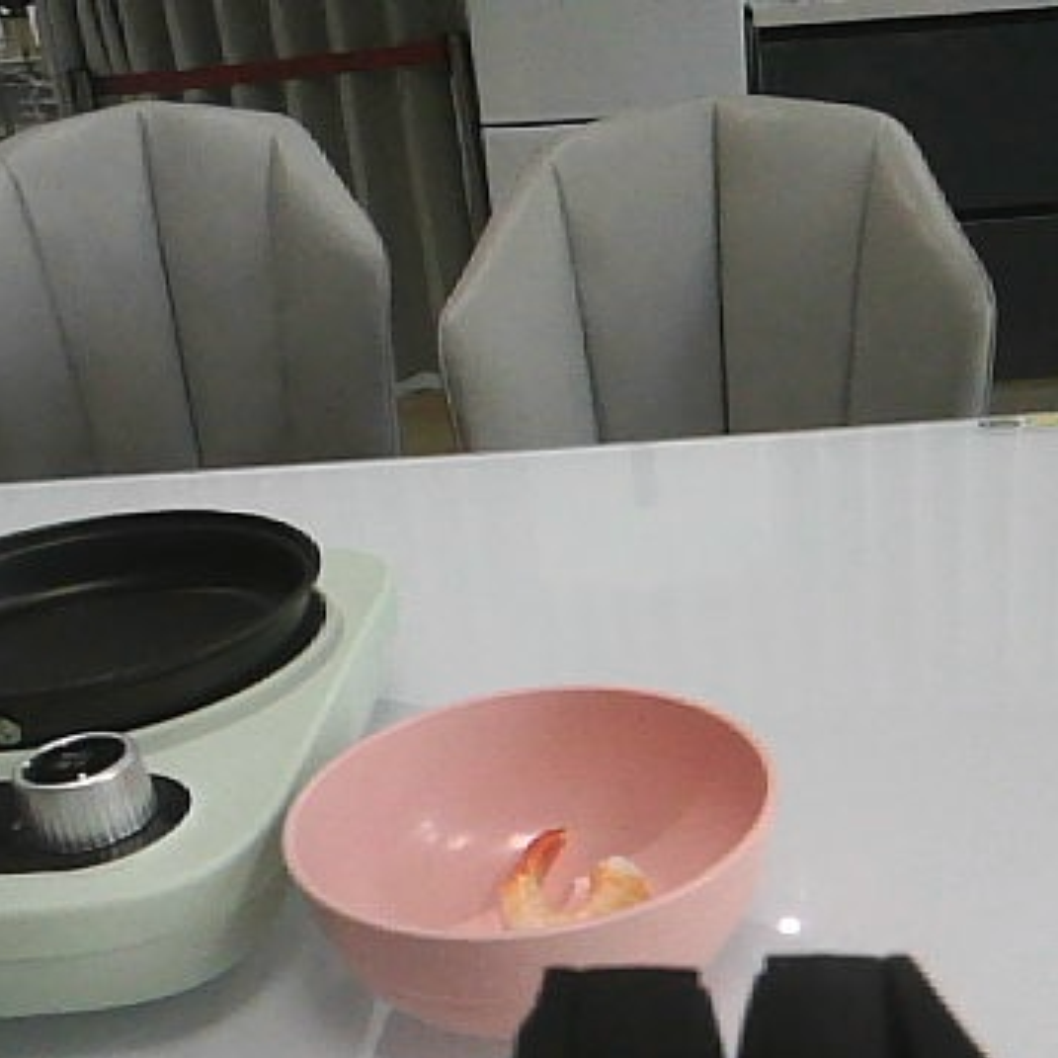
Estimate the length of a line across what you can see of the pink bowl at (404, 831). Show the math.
Physical size ≈ 12.7 cm
Opposite edges: (322, 926), (768, 764)
Size in the image = √((768 - 322)² + (926 - 764)²) = 475 px
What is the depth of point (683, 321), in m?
1.326
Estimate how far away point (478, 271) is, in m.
1.262
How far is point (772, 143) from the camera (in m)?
1.294
